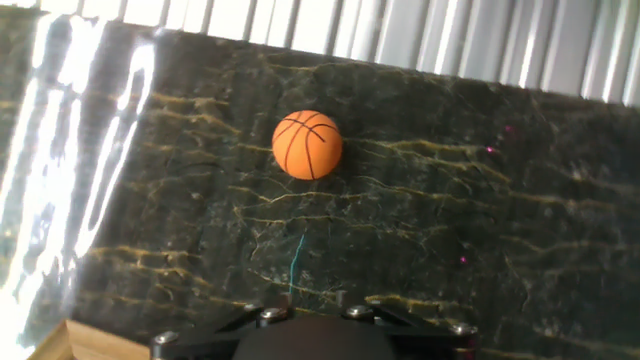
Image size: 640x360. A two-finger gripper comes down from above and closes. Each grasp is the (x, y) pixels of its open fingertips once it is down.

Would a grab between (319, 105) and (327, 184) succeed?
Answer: Yes

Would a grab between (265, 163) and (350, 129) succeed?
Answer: Yes

